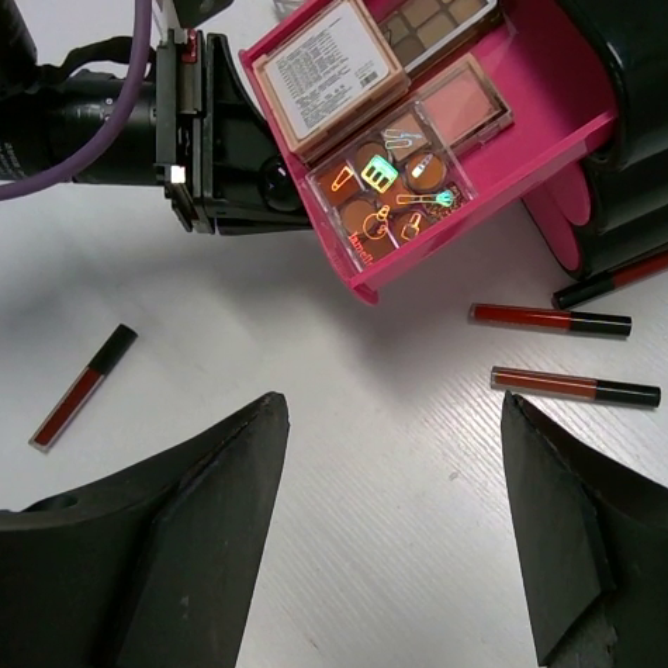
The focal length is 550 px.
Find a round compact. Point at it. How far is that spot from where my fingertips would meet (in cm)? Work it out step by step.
Where the fingertips would meet: pixel (393, 407), depth ≈ 14.9 cm
Round compact: pixel (426, 169), depth ≈ 27.4 cm
Ahead = object depth - fingertip depth = 27.4 - 14.9 = 12.5 cm
Right of the fingertips ≈ 1.1 cm
Down from the fingertips ≈ -10.4 cm
Straight-line distance = √(ahead² + right² + down²) = √(12.5² + 1.1² + (-10.4)²) = 16.3 cm
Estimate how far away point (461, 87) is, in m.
0.283
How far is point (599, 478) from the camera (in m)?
0.089
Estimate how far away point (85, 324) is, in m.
0.422
